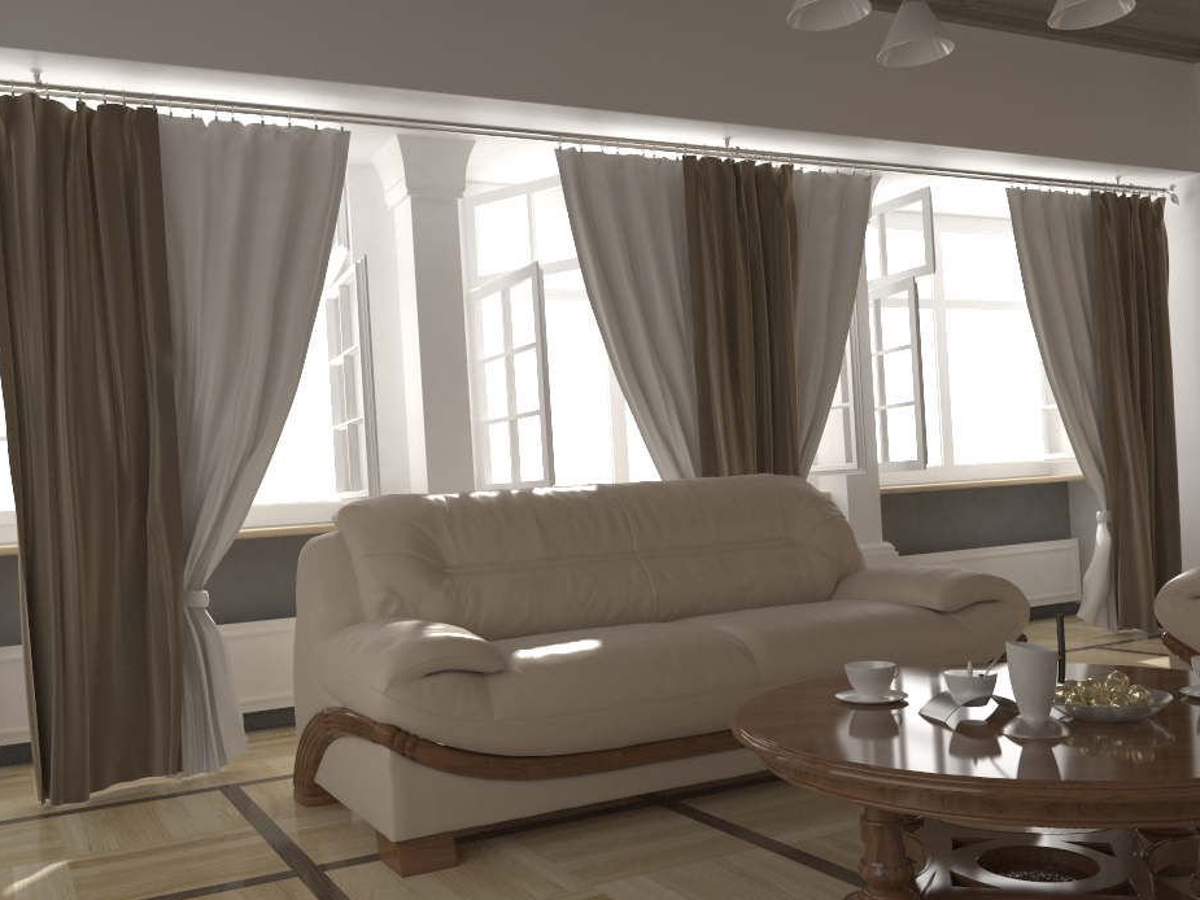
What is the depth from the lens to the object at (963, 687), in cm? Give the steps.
Edges: (919, 709), (996, 676)
Physical size across the view ≈ 16.5 cm
Apparent size = √((996 - 919)² + (709 - 676)²) = 84 px
Focal length ≈ 1150 px
Depth = focal length × physical size / apparent size = 1150 × 16.5 / 84 = 225.9 cm
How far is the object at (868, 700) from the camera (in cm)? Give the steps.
Edges: (835, 697), (907, 697)
Physical size across the view ≈ 15.3 cm
Apparent size = 907 - 835 = 72 px
Depth = focal length × physical size / apparent size = 1150 × 15.3 / 72 = 244.4 cm
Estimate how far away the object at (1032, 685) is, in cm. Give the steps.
Edges: (1036, 645), (1036, 740)
Physical size across the view ≈ 17.1 cm
Apparent size = 740 - 645 = 95 px
Depth = focal length × physical size / apparent size = 1150 × 17.1 / 95 = 207.0 cm
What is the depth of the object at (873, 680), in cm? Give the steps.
Edges: (844, 667), (896, 667)
Physical size across the view ≈ 11.1 cm
Apparent size = 896 - 844 = 52 px
Depth = focal length × physical size / apparent size = 1150 × 11.1 / 52 = 245.5 cm
